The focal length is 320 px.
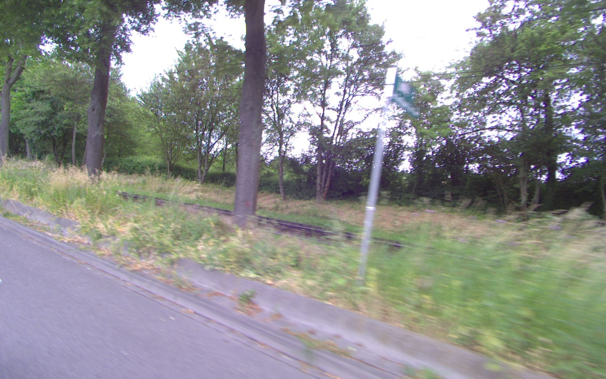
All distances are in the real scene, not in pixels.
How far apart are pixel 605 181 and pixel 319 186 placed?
48.6ft

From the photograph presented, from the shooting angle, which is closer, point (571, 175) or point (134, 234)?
point (134, 234)

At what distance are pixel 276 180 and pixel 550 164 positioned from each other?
17.5 metres

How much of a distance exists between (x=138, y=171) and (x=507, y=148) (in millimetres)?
32732

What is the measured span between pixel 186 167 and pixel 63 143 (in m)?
17.9

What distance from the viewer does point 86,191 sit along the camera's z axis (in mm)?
8417

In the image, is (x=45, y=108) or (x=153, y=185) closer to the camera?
(x=153, y=185)

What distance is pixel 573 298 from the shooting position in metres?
3.06

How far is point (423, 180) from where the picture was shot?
21054 millimetres

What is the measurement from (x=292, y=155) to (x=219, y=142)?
742cm

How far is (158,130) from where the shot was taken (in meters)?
31.8

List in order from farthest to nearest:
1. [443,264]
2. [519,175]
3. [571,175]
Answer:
[519,175] → [571,175] → [443,264]

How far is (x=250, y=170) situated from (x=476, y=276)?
5337 millimetres

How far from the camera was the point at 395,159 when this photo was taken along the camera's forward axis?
68.7ft

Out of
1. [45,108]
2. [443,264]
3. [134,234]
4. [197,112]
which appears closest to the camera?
[443,264]

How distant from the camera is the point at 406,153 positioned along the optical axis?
23.3 meters

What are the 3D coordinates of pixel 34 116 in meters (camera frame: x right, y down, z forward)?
(-30.22, -7.88, 36.36)

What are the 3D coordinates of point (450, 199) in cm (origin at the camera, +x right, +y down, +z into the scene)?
(954, 64, 2071)

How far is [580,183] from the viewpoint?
17841 millimetres

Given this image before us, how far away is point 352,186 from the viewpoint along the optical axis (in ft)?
77.1

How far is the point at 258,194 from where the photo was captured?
796cm

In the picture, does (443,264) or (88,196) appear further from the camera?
(88,196)

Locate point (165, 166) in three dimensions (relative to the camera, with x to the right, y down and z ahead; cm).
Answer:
(-1402, -230, 3292)
